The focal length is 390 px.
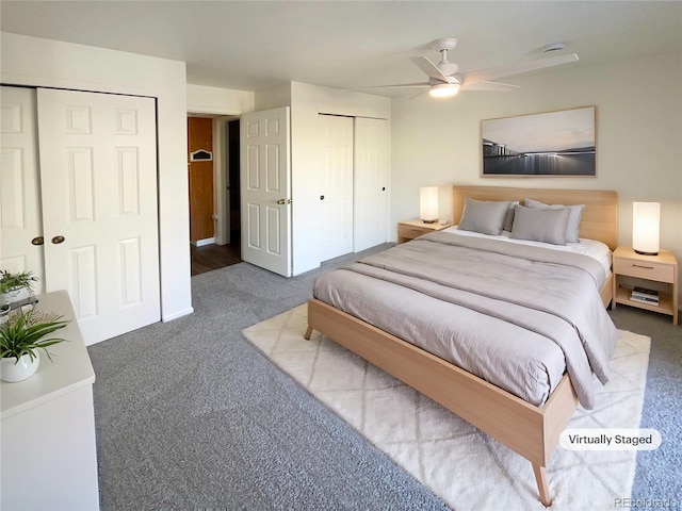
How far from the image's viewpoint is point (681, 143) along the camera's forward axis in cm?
343

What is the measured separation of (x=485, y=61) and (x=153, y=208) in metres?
3.17

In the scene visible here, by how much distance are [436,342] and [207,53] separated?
2851mm

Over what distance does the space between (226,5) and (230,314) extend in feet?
8.17

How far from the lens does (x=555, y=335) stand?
1.93 meters

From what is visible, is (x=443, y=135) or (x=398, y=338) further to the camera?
(x=443, y=135)

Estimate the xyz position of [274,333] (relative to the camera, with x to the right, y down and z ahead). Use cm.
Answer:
(-56, 66, 327)

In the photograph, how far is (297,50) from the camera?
3154mm

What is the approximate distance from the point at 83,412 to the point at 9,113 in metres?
2.24

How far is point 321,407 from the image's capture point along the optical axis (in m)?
2.32

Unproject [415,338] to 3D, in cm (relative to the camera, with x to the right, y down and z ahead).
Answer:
(43, 48, 225)

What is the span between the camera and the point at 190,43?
9.45 ft

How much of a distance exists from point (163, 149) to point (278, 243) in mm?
1801

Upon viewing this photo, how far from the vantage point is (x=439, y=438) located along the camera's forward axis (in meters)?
2.06

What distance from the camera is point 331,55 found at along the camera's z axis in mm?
3314

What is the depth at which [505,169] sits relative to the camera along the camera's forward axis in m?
4.57

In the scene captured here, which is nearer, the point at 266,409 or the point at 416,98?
the point at 266,409

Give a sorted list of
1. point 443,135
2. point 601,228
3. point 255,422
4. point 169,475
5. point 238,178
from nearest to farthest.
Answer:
point 169,475 → point 255,422 → point 601,228 → point 443,135 → point 238,178

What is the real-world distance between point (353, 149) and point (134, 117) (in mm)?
2989

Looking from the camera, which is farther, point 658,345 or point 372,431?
point 658,345

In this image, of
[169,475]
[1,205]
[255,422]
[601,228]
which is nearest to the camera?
[169,475]

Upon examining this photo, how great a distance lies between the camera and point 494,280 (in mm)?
2721

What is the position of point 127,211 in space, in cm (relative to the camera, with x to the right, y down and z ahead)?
(-174, -36, 318)
